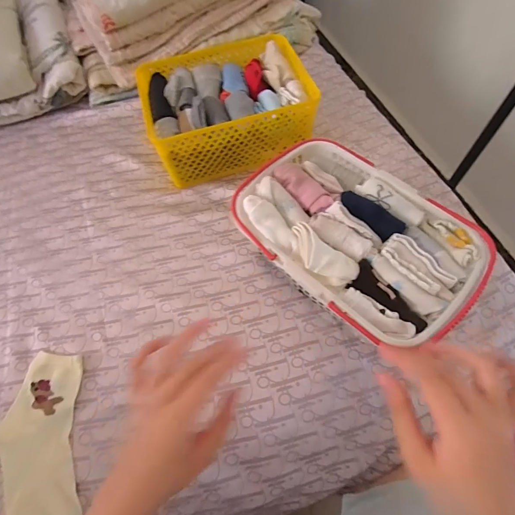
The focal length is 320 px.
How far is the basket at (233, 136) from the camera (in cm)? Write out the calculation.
Edges: (145, 132), (318, 87)
Physical size ≈ 32.4 cm
Size in the image = sqrt((318 - 145)^2 + (132 - 87)^2) = 179 px
Distance = focal length * physical size / size in the image = 320 * 32.4 / 179 = 57.9 cm
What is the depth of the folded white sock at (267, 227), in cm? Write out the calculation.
Edges: (248, 195), (292, 252)
Physical size ≈ 8.8 cm
Size in the image = sqrt((292 - 248)^2 + (252 - 195)^2) = 72 px
Distance = focal length * physical size / size in the image = 320 * 8.8 / 72 = 39.1 cm
